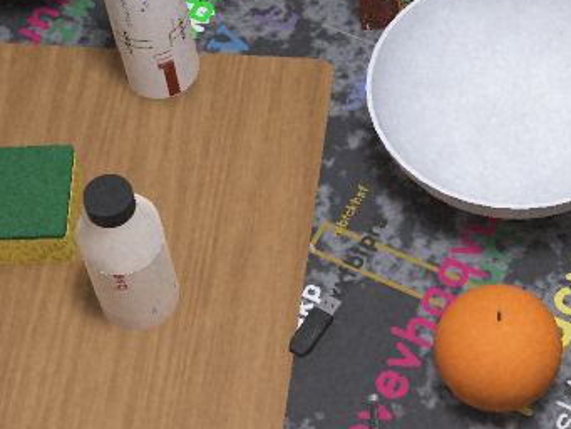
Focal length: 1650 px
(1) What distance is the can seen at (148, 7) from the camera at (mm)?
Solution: Approx. 1068 mm
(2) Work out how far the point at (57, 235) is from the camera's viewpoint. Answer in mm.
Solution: Approx. 1059 mm
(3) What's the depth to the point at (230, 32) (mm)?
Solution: Approx. 1185 mm
